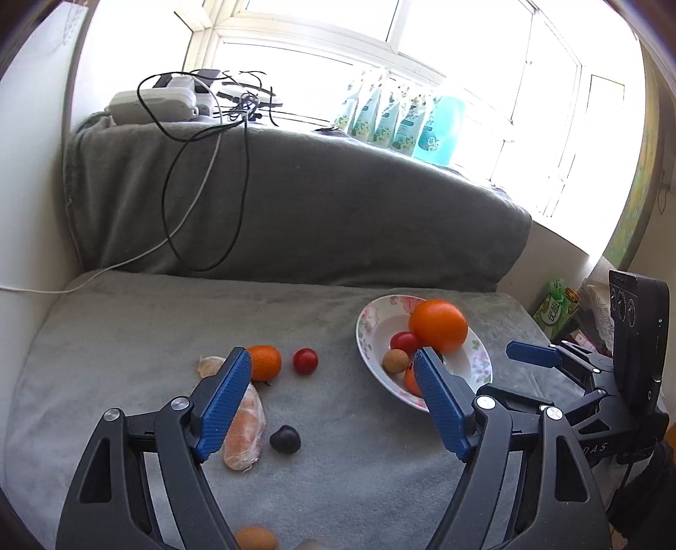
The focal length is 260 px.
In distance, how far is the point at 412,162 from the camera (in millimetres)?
325

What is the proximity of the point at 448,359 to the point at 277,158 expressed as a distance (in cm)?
32.1

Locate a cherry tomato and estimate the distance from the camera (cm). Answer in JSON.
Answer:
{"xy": [305, 361], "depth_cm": 24.1}

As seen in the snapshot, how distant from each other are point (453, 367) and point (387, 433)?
0.434ft

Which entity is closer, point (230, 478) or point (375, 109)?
point (230, 478)

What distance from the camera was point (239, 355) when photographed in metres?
0.107

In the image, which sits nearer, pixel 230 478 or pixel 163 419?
pixel 163 419

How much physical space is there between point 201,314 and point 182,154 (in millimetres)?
186

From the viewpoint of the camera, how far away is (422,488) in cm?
16.3

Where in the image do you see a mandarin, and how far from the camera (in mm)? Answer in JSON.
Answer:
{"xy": [265, 362], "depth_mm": 218}

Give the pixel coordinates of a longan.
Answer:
[256,538]

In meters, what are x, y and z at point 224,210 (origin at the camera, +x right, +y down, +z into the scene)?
(-0.134, -0.087, 0.291)

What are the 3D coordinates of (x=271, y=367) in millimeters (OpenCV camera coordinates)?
(-55, 76, 219)

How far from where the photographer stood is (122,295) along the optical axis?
24.5 cm

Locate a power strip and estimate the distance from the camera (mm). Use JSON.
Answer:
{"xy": [156, 102], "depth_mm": 200}

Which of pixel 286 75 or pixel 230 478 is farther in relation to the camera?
pixel 286 75

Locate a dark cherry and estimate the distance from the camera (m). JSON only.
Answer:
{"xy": [285, 439], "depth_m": 0.174}

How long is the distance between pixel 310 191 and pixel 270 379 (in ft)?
0.721

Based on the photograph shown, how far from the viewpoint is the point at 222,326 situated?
0.865 ft

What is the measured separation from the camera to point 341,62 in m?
0.781

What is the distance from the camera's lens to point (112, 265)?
274 mm

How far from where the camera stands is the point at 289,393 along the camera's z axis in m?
0.224
